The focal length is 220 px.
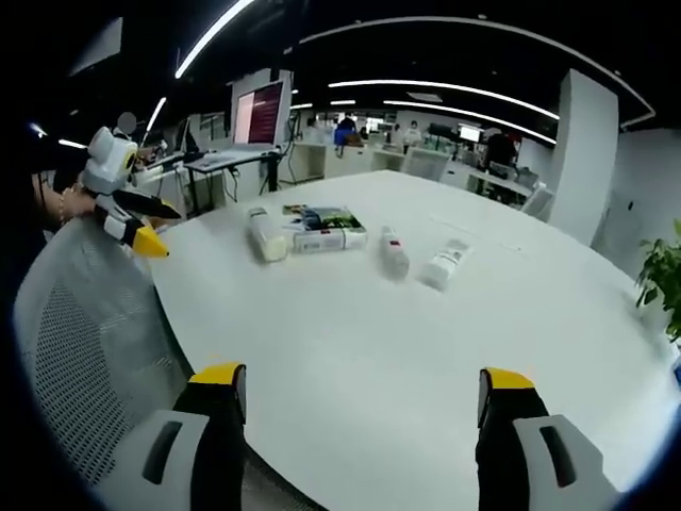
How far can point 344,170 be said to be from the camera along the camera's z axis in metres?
2.895

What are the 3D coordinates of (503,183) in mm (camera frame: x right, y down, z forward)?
(1734, -944, 2043)

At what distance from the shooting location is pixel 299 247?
0.353 m

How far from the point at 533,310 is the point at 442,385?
0.231 metres

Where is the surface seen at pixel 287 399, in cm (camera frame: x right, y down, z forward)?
(-5.6, 11.5, 16.1)

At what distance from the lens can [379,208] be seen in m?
0.581

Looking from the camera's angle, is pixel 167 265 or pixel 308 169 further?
pixel 308 169

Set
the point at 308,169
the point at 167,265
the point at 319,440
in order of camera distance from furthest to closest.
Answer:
1. the point at 308,169
2. the point at 167,265
3. the point at 319,440

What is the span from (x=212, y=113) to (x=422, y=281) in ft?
18.755

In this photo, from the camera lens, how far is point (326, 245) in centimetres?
36.2

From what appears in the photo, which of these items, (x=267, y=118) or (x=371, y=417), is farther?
(x=267, y=118)

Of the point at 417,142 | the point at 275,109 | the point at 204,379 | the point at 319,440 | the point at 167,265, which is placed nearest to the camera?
the point at 204,379

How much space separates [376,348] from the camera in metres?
0.217

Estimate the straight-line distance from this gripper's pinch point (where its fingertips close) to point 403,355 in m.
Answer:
0.099

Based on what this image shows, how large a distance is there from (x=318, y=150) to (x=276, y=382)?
396.4 cm

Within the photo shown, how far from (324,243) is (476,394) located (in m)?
0.301

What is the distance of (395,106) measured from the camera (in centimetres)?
474.9

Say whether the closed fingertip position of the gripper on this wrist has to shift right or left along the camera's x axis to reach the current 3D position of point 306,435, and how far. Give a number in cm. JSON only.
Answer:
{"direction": "left", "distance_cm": 4.8}

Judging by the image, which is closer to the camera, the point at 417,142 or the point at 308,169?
the point at 308,169

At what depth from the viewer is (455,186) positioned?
2.115 metres

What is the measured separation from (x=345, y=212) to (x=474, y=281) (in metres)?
0.326

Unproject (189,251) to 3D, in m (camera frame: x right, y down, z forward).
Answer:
(-0.308, -0.026, 0.340)

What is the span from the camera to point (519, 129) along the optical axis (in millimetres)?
3616

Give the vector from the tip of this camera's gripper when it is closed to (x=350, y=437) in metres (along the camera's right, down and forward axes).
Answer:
(-0.014, 0.079, 0.011)

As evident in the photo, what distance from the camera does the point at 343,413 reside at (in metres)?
0.156

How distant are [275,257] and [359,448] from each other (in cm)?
27.9

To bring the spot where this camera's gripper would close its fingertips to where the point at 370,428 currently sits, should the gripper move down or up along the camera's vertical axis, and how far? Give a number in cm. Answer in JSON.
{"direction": "down", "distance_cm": 7.6}
